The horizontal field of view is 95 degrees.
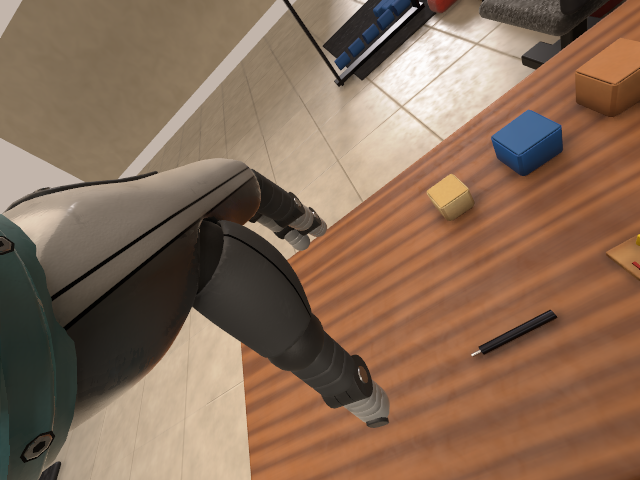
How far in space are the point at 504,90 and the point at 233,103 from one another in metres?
4.195

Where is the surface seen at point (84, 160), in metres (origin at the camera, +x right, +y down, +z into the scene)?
(-6.081, -2.053, 7.641)

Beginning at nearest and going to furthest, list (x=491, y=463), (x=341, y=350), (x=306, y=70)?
1. (x=341, y=350)
2. (x=491, y=463)
3. (x=306, y=70)

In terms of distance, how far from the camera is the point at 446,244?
0.664 m

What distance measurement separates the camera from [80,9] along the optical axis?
226.94 inches

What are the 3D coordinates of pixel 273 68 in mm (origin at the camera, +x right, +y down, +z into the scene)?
(-689, -2541, 4385)

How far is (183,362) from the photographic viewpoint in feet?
7.681

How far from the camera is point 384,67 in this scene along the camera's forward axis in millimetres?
2555

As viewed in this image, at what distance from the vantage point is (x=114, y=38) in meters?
6.180

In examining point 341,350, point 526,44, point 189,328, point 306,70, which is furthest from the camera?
point 306,70

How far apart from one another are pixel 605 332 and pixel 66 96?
9330mm

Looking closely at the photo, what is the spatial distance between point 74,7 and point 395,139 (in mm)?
7470

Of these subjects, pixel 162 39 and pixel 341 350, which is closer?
pixel 341 350

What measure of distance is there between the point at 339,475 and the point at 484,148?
0.784 metres

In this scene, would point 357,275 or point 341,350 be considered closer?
point 341,350

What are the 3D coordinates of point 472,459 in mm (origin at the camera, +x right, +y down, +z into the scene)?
(242, 349, 470)

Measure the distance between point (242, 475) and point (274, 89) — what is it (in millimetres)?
4038

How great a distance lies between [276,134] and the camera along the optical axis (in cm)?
325.6

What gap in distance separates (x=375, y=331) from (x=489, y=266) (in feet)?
0.900

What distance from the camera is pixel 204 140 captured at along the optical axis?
4826mm

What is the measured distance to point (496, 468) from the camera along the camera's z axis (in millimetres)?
449

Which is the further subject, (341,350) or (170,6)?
(170,6)

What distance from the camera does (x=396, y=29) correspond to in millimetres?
2626
